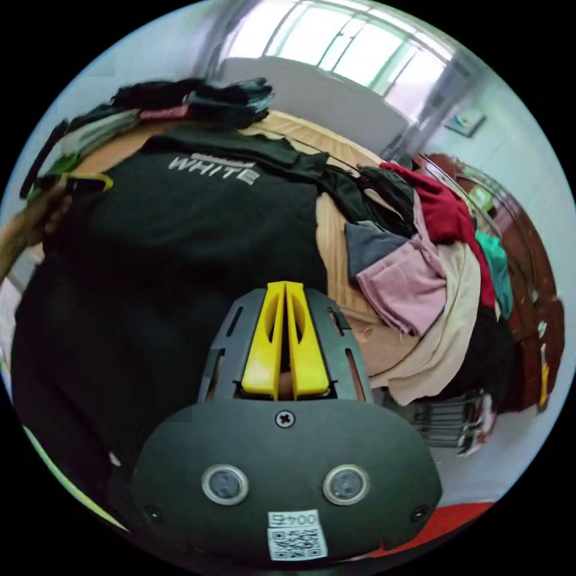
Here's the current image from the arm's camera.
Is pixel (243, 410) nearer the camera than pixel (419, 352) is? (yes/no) Yes.
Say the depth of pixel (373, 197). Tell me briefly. Pixel (373, 197) has a depth from the camera of 487 millimetres.
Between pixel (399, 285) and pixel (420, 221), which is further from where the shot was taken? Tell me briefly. Depth comparison of pixel (420, 221) and pixel (399, 285): the farther is pixel (420, 221).
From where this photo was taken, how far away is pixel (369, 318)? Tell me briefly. From the viewpoint of this photo, pixel (369, 318) is 269 millimetres away.
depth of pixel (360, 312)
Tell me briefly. Pixel (360, 312) appears at a camera distance of 266 millimetres.
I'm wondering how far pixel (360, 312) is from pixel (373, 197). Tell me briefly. Pixel (373, 197) and pixel (360, 312) sit about 460 millimetres from each other.
